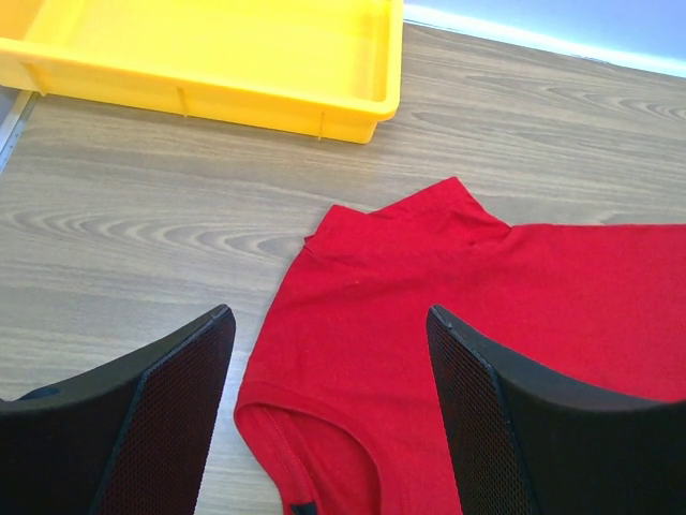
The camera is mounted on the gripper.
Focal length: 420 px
### Which sits closer to the camera, the surface at (27, 240) or the surface at (546, 263), in this frame?
1) the surface at (546, 263)
2) the surface at (27, 240)
2

### does the camera sit more than 2.8 centimetres from the surface at (80, 455)
1) No
2) Yes
2

### From the viewpoint of this shot, is the surface at (492, 247) under 20 centimetres away?
1) Yes
2) No
2

### The surface at (266, 306) — depth?
1) 8.1 centimetres
2) 16.5 centimetres
3) 33.4 centimetres
3

### From the camera's point of view, is the surface at (312, 305) more than 60 centimetres away?
1) No
2) Yes
1

### Distance of the surface at (81, 176) from the lens?
1) 132.8 centimetres
2) 256.6 centimetres
3) 35.6 centimetres
4) 68.7 centimetres
3

